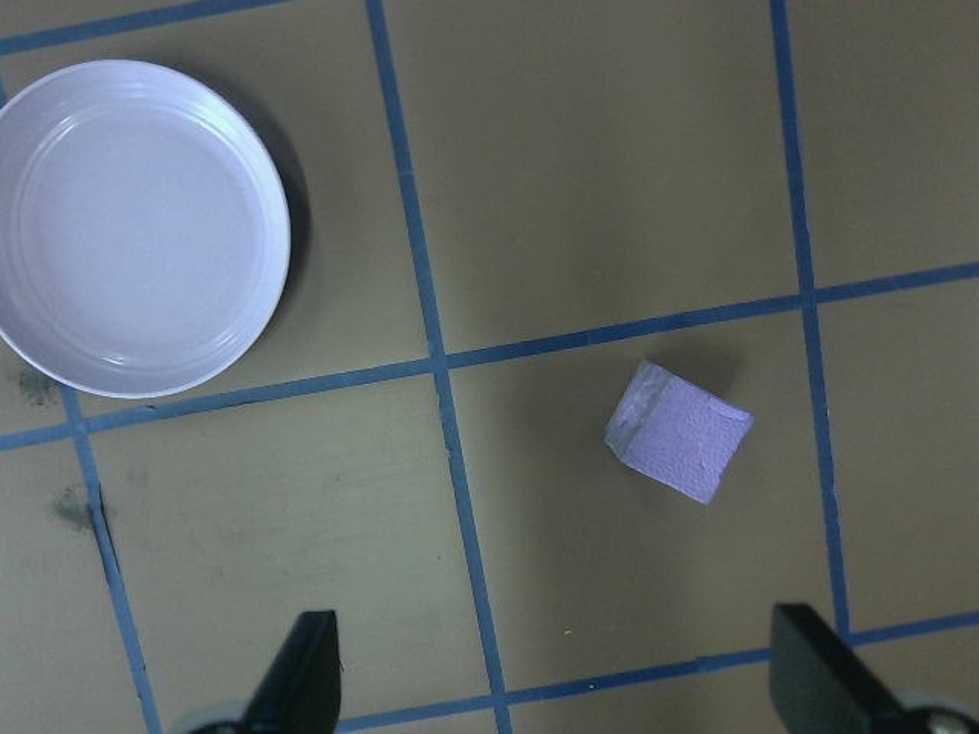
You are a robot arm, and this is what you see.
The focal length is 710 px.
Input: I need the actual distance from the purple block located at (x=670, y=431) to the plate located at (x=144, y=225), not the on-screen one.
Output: It's about 34.5cm.
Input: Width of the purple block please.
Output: Roughly 7.5cm.
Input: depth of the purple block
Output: Around 40.0cm.
